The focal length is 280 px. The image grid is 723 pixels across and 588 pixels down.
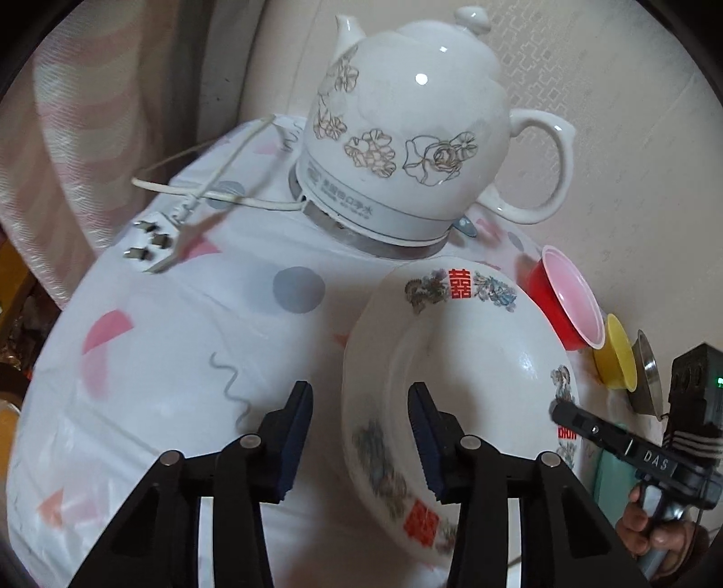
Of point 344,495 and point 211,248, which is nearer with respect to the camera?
point 344,495

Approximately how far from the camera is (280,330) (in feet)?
0.49

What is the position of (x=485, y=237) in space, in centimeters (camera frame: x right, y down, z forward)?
(13.9, -8.5, 27.4)

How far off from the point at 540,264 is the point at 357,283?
0.17 metres

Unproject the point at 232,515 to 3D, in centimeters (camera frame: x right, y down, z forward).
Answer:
(-3.1, 4.8, 4.9)

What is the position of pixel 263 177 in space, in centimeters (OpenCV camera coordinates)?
(-7.9, -11.5, 20.1)

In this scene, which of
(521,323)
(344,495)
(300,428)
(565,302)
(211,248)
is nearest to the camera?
(300,428)

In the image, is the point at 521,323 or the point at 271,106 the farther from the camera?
the point at 271,106

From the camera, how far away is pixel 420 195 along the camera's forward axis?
0.16m

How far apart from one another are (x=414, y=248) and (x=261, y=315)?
0.13 meters

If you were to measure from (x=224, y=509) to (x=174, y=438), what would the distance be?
0.08m

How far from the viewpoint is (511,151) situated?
248 millimetres

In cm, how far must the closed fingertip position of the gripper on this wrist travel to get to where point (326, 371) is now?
2.5

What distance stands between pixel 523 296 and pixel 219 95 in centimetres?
38.4

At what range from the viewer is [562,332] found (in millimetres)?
195

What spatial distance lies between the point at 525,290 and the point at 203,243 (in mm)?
296

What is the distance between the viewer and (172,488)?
0.177ft

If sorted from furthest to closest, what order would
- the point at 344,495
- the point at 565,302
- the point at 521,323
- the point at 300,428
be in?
the point at 565,302 > the point at 521,323 > the point at 344,495 > the point at 300,428

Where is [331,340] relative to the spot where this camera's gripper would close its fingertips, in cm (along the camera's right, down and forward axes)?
(-1.5, -2.1, 2.6)

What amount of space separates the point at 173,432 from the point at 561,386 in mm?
264

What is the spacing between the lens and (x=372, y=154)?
0.459 feet

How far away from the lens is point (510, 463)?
6.9 centimetres

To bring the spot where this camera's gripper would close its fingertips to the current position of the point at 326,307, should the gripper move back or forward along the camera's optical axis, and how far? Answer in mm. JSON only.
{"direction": "forward", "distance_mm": 34}

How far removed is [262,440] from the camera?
0.264 feet

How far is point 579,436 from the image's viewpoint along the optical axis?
0.15m

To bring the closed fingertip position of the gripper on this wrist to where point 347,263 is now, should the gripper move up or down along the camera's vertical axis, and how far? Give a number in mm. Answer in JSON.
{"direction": "up", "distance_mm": 70}

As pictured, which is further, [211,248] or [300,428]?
[211,248]
